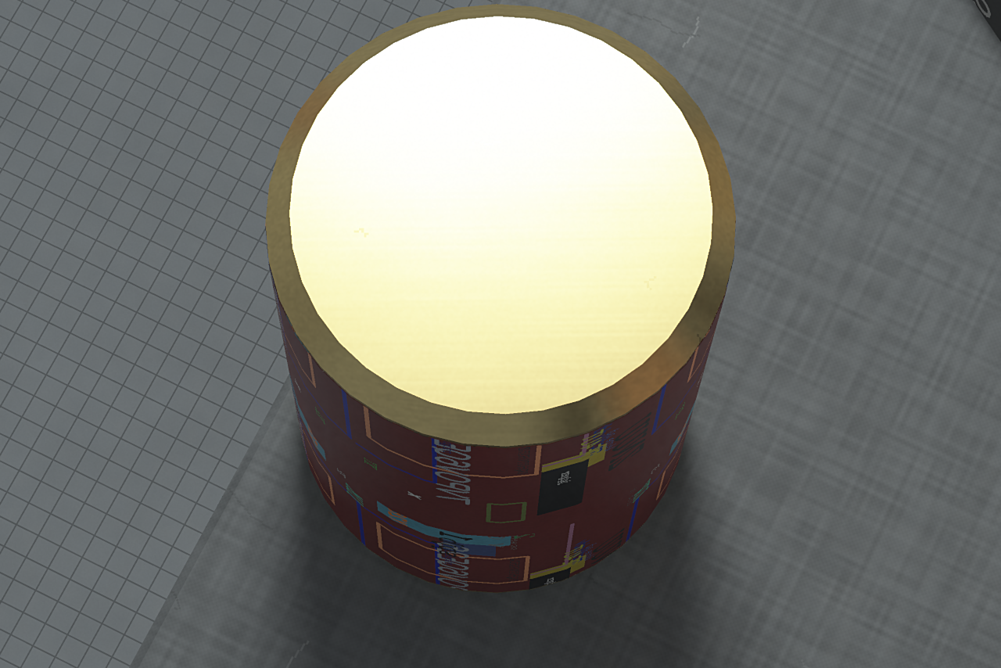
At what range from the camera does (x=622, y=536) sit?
1.732ft

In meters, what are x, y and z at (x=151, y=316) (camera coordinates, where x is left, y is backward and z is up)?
(0.161, -1.319, 0.008)

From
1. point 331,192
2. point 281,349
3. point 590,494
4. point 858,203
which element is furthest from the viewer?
point 281,349

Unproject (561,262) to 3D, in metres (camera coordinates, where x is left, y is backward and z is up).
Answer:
(-0.009, -0.442, 0.011)

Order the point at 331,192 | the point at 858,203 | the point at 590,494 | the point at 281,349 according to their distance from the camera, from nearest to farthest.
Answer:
the point at 331,192 < the point at 590,494 < the point at 858,203 < the point at 281,349

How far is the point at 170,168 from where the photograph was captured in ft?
4.40

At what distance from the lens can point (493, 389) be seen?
1.430ft

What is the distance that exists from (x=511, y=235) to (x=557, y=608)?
4.57 inches

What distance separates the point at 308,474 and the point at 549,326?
4.65 inches

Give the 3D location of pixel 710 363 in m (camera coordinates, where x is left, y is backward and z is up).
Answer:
(-0.041, -0.553, -0.006)

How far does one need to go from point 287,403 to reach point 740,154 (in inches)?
4.05

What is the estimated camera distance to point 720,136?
0.57 metres

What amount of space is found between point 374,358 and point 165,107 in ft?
3.05

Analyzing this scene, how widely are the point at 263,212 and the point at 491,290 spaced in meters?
0.90

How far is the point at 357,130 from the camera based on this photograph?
449 mm

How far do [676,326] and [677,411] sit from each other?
0.04 metres

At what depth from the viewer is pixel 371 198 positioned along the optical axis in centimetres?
44.5

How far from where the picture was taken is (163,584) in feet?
4.20

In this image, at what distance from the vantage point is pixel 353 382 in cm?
43.9

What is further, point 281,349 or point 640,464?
point 281,349

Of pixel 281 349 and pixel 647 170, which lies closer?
pixel 647 170

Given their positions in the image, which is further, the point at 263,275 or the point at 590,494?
the point at 263,275

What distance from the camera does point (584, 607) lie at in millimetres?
538
